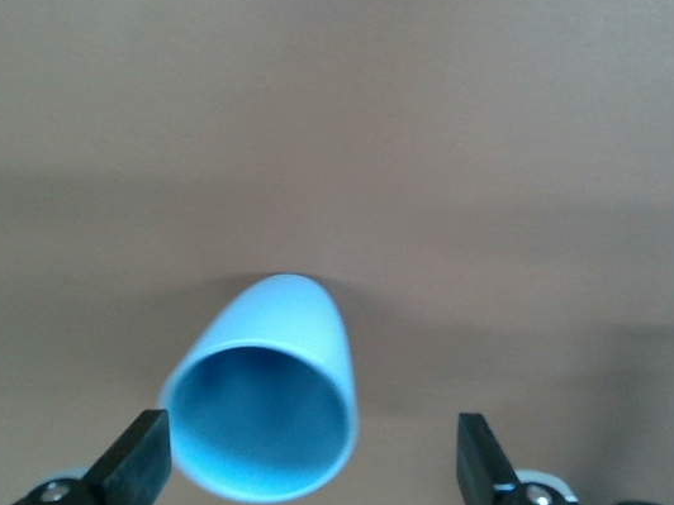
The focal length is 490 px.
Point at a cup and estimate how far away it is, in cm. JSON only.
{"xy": [259, 399], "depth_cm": 26.4}
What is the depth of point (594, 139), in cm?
26.8
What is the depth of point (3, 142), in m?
0.27
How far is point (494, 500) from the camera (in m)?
0.11
